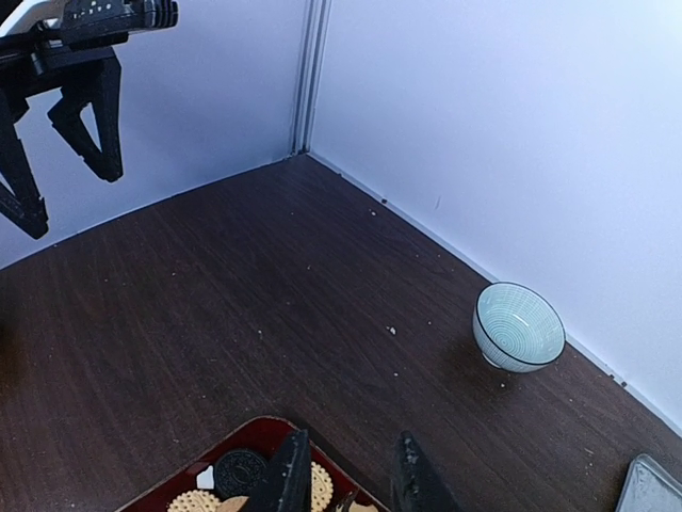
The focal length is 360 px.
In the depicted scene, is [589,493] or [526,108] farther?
[526,108]

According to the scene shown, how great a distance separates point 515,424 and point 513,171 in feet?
1.014

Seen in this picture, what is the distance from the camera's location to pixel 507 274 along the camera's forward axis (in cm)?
49.0

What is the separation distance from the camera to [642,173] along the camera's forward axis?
1.013ft

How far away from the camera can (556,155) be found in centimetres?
38.1

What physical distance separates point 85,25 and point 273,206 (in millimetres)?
415

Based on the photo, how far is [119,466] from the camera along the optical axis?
8.80 inches

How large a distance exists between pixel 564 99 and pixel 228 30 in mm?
473

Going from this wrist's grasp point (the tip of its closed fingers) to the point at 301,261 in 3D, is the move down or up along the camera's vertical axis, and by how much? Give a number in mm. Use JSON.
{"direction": "up", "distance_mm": 44}

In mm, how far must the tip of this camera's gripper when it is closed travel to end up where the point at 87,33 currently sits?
191

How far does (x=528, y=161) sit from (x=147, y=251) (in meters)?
0.495

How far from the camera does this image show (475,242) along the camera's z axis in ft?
1.683

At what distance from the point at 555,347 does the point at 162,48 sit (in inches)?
24.23

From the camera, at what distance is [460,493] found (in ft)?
0.855

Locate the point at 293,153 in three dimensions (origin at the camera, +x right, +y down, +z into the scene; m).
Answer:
(-0.106, -0.200, 0.697)

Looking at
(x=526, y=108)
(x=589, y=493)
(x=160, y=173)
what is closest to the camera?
(x=589, y=493)

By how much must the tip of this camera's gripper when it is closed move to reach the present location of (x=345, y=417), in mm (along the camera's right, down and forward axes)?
(-3, 94, 213)

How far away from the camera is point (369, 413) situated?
31.2 centimetres

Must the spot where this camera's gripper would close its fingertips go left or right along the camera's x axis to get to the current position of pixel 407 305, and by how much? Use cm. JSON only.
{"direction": "right", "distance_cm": 7.0}

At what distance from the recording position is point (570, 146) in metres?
0.364

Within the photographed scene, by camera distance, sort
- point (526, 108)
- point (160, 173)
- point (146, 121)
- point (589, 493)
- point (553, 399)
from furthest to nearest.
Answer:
1. point (160, 173)
2. point (146, 121)
3. point (526, 108)
4. point (553, 399)
5. point (589, 493)

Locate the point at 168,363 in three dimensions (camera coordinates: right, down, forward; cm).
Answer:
(-17.1, 10.5, 30.8)

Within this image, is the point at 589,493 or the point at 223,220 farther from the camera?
the point at 223,220

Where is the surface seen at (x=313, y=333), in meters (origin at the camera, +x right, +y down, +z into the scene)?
(-0.034, 0.083, 0.370)

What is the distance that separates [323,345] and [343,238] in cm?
17.5

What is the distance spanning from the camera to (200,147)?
1.800ft

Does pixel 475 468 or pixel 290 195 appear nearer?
pixel 475 468
